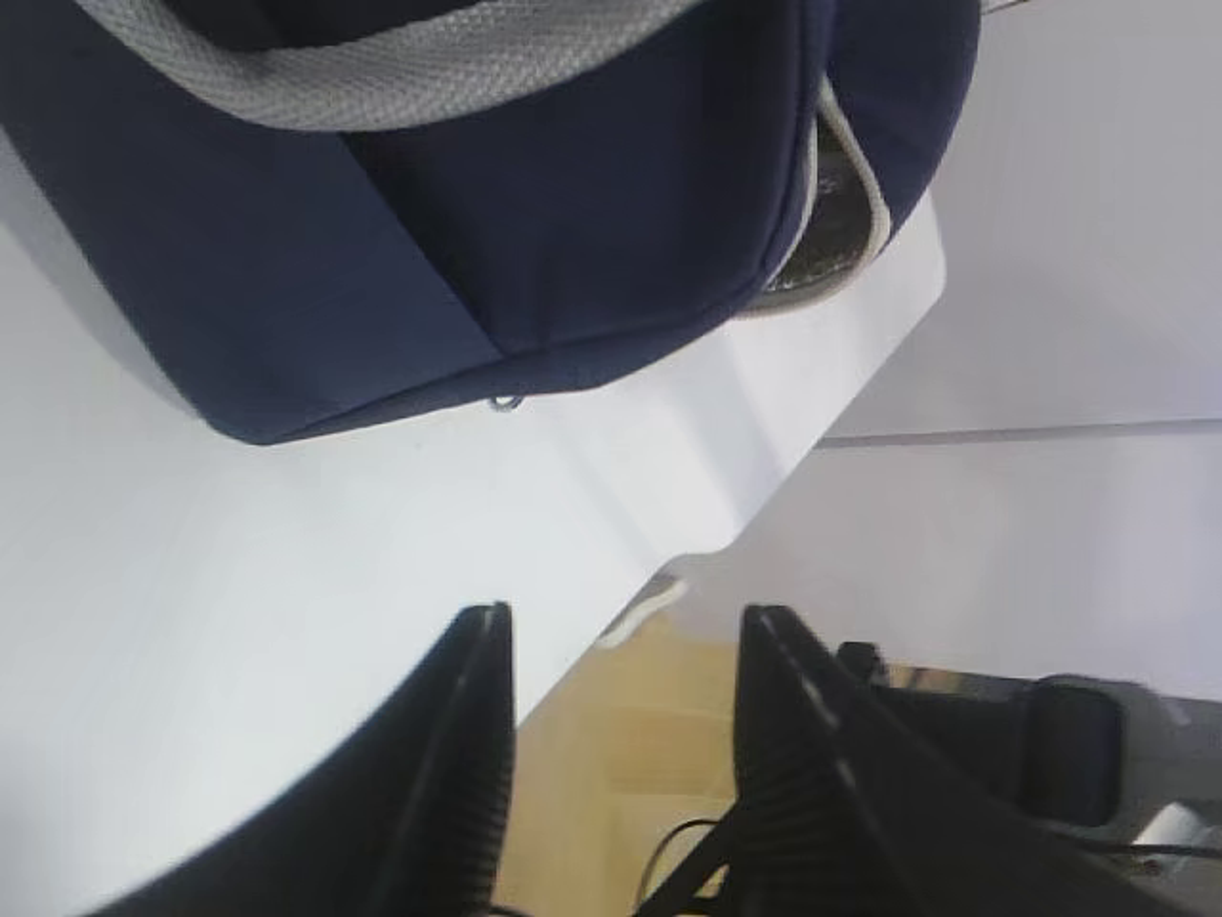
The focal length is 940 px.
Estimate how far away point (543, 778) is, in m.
1.484
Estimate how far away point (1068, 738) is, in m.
0.549
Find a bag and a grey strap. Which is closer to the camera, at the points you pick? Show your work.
Bag: pixel (358, 211), depth ≈ 20.1 cm
Grey strap: pixel (464, 62), depth ≈ 15.0 cm
Comparison: 15.0 < 20.1
Closer: grey strap
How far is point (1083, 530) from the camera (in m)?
1.020
